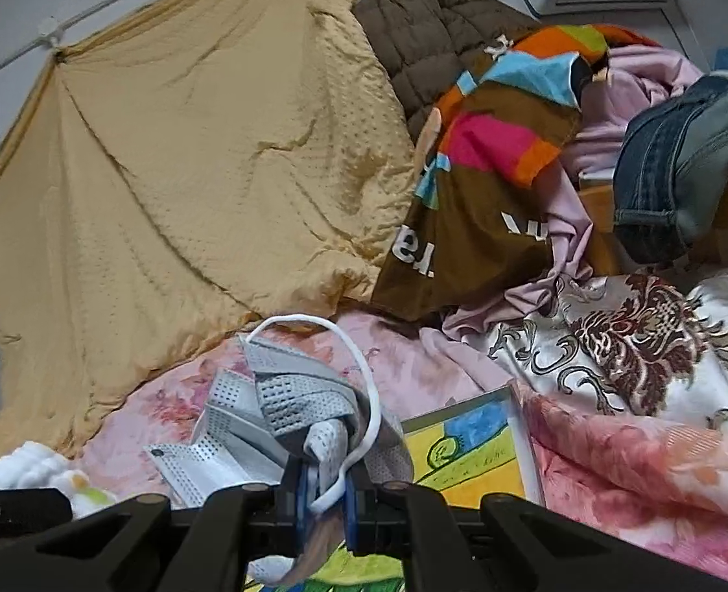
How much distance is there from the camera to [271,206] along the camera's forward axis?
3.578 feet

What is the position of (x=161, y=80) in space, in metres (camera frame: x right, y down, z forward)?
(-0.558, -0.632, 1.188)

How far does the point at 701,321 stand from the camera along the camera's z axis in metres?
0.308

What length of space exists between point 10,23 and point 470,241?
1.684 meters

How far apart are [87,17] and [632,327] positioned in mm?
1681

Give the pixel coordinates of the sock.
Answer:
[32,467]

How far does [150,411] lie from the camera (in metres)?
0.789

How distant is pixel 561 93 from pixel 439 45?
368mm

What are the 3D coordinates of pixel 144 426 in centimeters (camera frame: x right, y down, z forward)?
(-38.4, 22.5, 75.9)

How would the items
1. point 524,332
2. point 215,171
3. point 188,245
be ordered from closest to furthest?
point 524,332
point 188,245
point 215,171

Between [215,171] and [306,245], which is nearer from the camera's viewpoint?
[306,245]

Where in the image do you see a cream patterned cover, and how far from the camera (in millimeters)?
[642,341], 355 millimeters

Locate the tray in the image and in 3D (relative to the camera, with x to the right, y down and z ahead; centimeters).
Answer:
(473, 451), at (11.1, 15.1, 45.1)

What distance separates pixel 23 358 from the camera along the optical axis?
1018 mm

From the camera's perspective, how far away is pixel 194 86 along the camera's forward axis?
1188 millimetres

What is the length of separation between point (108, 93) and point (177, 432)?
3.361 ft

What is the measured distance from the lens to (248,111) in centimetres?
116.2

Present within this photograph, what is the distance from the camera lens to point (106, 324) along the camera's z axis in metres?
0.936

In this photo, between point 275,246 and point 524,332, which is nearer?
point 524,332

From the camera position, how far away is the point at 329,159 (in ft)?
3.395
